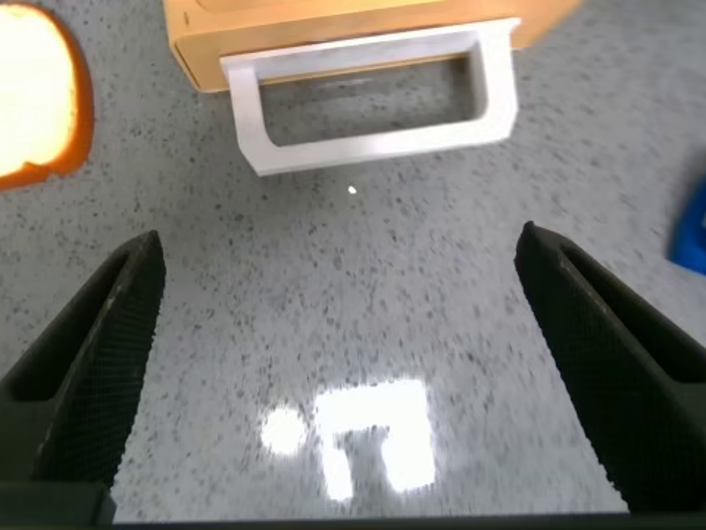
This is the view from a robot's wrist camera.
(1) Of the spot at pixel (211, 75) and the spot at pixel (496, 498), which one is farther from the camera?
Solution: The spot at pixel (496, 498)
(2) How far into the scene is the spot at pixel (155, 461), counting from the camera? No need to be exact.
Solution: Approx. 27 centimetres
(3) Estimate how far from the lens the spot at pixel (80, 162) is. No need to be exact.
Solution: Approx. 26 centimetres
